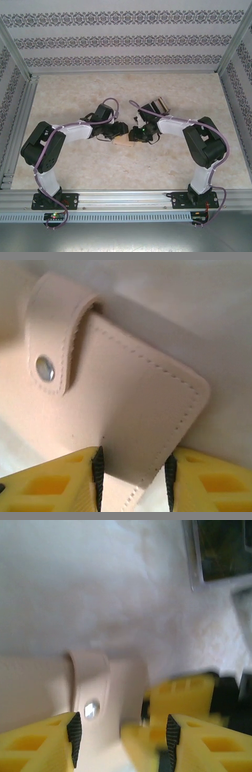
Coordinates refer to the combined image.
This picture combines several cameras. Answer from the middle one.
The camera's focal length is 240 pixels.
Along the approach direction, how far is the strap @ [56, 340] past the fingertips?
0.010 metres
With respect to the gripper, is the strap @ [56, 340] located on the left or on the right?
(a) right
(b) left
(b) left
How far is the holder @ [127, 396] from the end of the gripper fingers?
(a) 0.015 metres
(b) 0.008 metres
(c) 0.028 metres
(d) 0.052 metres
(c) 0.028 metres
